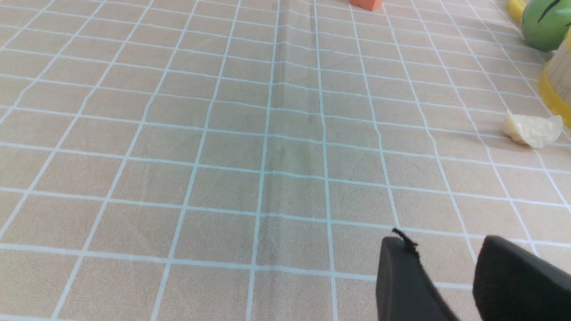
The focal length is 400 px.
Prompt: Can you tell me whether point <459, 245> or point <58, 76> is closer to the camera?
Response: point <459, 245>

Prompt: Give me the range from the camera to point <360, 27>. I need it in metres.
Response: 0.513 meters

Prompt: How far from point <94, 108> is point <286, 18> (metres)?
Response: 0.269 meters

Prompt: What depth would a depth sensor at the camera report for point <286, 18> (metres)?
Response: 0.495 meters

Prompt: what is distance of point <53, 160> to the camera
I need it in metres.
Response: 0.270 meters

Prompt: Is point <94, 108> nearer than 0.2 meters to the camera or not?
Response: no

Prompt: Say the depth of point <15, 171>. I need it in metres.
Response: 0.258 meters

